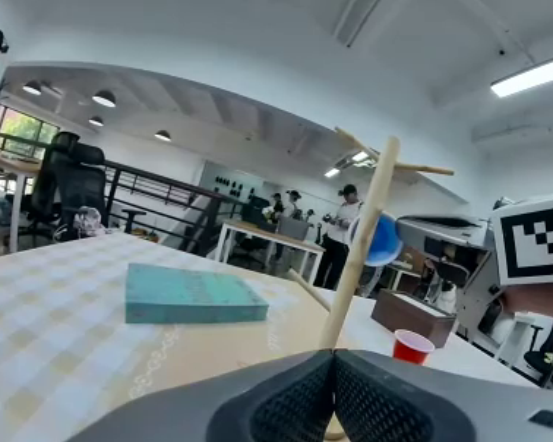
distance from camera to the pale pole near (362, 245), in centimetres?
23.2 cm.
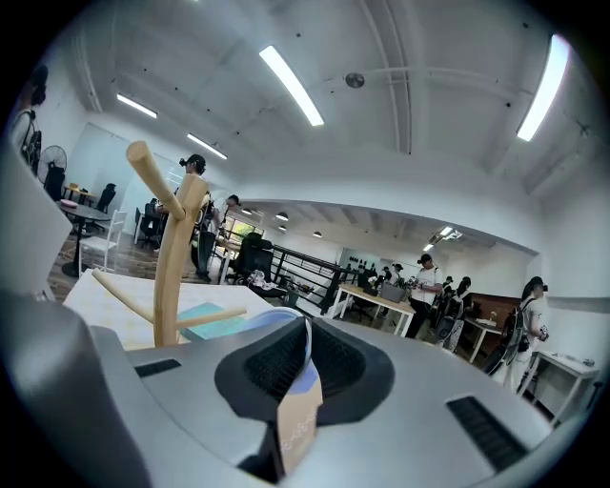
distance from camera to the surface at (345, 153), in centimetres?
299.1 cm.
